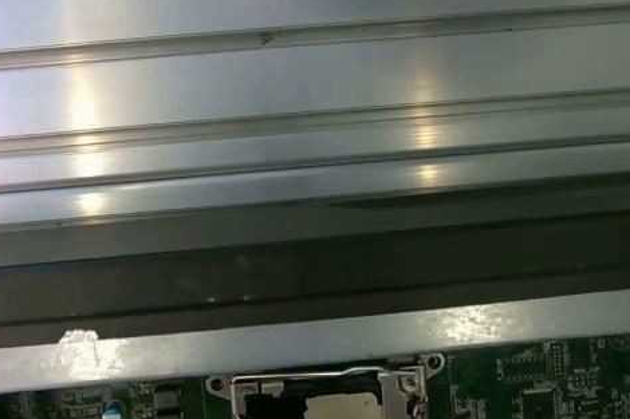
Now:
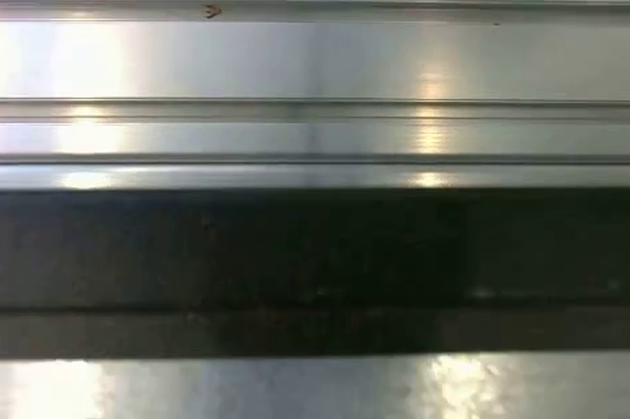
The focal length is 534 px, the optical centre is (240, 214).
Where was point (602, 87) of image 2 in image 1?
[596, 75]
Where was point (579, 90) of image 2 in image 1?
[577, 79]
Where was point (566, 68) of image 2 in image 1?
[564, 62]
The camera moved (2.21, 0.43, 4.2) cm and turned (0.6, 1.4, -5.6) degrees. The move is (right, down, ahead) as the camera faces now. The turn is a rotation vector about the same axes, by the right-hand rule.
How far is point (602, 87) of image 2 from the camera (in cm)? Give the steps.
Same point in image 1: (596, 75)
Lens distortion: small
Corrected for the turn = (596, 75) rotated by (-0.6, -1.4, 5.6) degrees = (588, 117)
Parallax in y = 117 − 87 = 30 px
Pixels from centre = 117 − 214 = -97 px
Depth = (focal length × move down − pixels from centre × move ahead) ÷ parallax = (534 × 0.43 − (-97) × 4.2) ÷ 30 = (229.62 − (-407.4)) ÷ 30 = 637.02 ÷ 30 = 21.2 cm
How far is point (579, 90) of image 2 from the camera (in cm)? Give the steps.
Same point in image 1: (577, 79)
Lens distortion: small
Corrected for the turn = (577, 79) rotated by (-0.6, -1.4, 5.6) degrees = (569, 119)
Parallax in y = 119 − 90 = 29 px
Pixels from centre = 119 − 214 = -95 px
Depth = (focal length × move down − pixels from centre × move ahead) ÷ parallax = (534 × 0.43 − (-95) × 4.2) ÷ 29 = (229.62 − (-399)) ÷ 29 = 628.62 ÷ 29 = 21.7 cm
